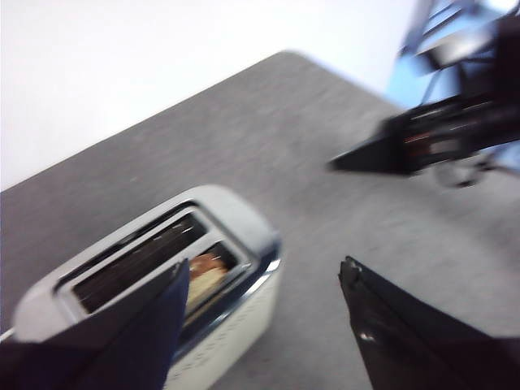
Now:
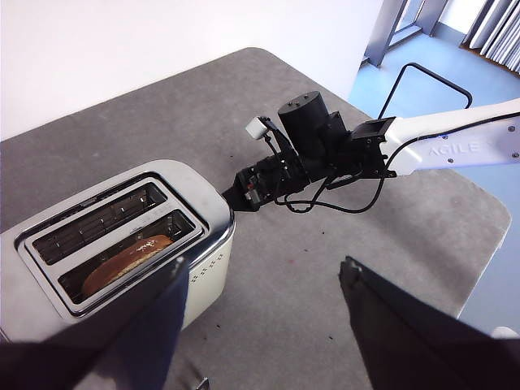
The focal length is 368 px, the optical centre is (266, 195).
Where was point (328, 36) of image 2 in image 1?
[364, 31]
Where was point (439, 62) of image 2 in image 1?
hidden
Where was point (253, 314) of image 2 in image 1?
[303, 345]
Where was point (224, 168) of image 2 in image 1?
[263, 183]
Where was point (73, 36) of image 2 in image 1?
[105, 60]
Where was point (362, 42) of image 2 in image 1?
[400, 33]
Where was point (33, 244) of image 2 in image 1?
[72, 290]
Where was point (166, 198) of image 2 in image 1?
[206, 230]
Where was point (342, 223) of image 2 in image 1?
[395, 238]
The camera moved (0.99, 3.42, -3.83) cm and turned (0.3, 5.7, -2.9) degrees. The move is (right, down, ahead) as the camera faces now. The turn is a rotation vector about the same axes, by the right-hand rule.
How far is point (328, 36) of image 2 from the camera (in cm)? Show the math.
Same point in image 1: (364, 31)
Lens distortion: small
With the camera's turn undone = (364, 31) rotated by (-0.3, -5.7, 2.9) degrees = (333, 41)
Shift in x = 333 − 328 = 5 px, too small to triangulate
Depth by eye ≈ 140.2 cm
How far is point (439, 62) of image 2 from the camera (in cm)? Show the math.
Same point in image 1: hidden, so can't triangulate
Depth by eye ≈ 307.1 cm
